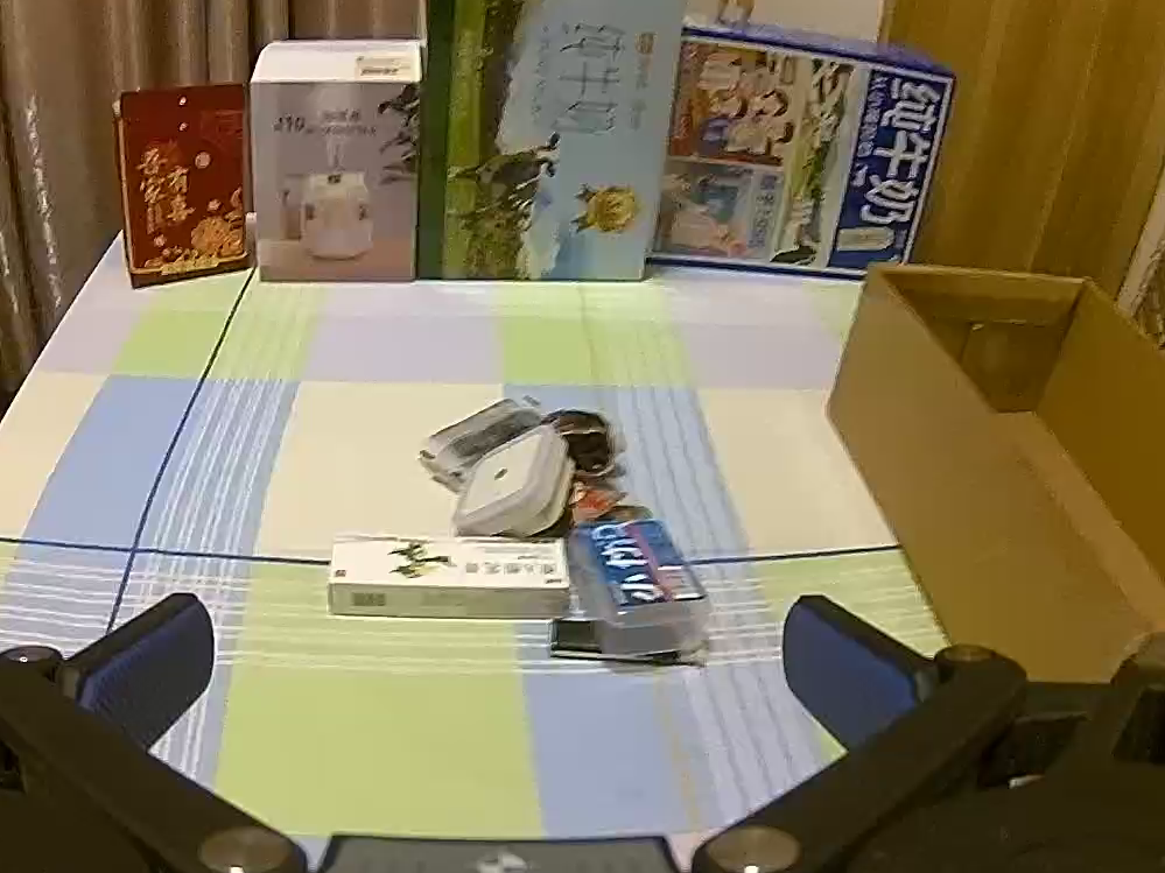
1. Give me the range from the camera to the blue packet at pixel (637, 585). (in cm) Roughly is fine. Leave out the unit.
43
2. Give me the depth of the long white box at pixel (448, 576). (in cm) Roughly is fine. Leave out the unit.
45
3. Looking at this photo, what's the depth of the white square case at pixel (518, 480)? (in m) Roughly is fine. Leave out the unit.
0.47
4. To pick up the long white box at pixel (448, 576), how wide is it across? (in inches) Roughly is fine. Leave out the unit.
2
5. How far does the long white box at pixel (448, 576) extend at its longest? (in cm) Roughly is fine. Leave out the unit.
13
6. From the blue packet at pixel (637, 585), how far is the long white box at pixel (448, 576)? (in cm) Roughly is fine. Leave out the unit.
10
